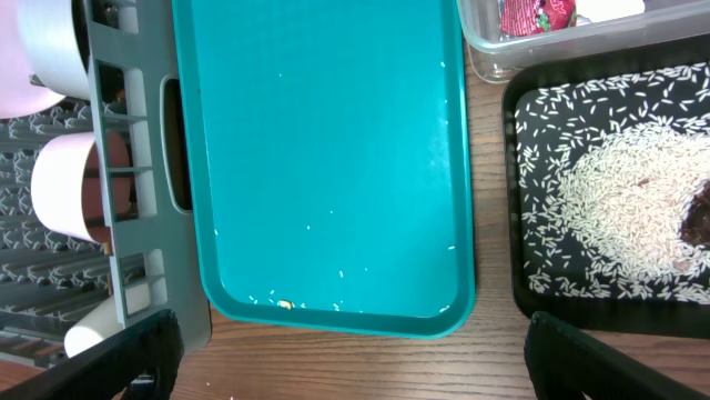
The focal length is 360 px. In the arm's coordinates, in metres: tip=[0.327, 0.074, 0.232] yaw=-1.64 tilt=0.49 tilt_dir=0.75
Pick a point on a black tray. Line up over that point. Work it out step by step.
Black tray: pixel (673, 318)
Going straight down, the gripper lands at: (452, 213)
Error right in the image ~ 0.158 m
Error up in the image ~ -0.066 m
Image right, in the arm's axes = (cos(yaw), sin(yaw)) = (cos(-1.64), sin(-1.64)) = (-0.069, -0.998)
Image up, in the arm's axes = (-sin(yaw), cos(yaw)) = (0.998, -0.069)
Move = error right * image right + error up * image up = 0.158 * (-0.069, -0.998) + (-0.066) * (0.998, -0.069) = (-0.077, -0.153) m
New position = tip + move = (0.327, 0.074) + (-0.077, -0.153) = (0.250, -0.079) m
Length of the move = sqrt((-0.077)**2 + (-0.153)**2) = 0.171 m
Already lined up (within 0.02 m)? 0.171 >= 0.02, so no
